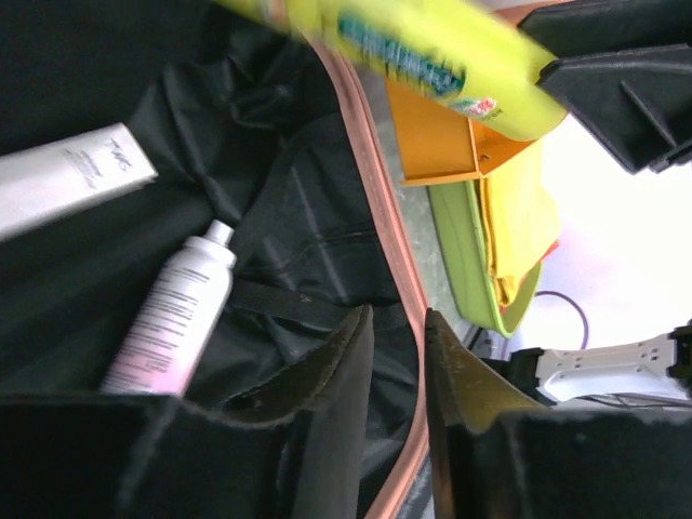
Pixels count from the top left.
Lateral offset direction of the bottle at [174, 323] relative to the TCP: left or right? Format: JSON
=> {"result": "left"}
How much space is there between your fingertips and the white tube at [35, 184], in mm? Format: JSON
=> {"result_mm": 220}
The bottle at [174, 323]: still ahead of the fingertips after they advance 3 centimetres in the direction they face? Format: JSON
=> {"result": true}
